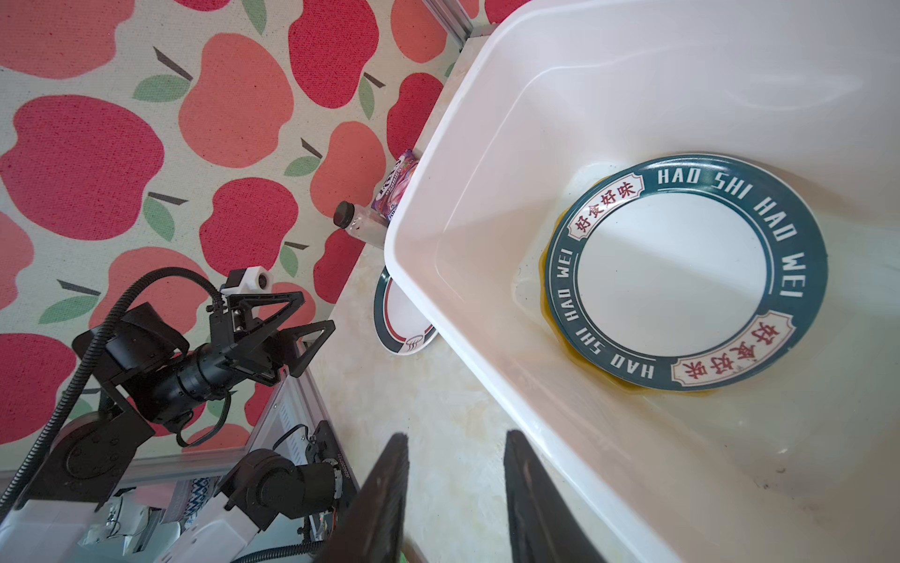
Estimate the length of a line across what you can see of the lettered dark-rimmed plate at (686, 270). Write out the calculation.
Actual size ≈ 17.4 cm
Edge pixels: (651, 160), (721, 386)
Size in the image = sqrt((721 - 651)^2 + (386 - 160)^2) = 237 px
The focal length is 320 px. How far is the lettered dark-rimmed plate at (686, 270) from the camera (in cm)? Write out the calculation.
Distance = focal length * actual size / size in the image = 320 * 17.4 / 237 = 23.5 cm
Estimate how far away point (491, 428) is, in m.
0.36
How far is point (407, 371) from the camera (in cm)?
46.4
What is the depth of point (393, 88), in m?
0.63
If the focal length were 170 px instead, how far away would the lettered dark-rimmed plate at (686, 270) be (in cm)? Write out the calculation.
Distance = focal length * actual size / size in the image = 170 * 17.4 / 237 = 12.5 cm
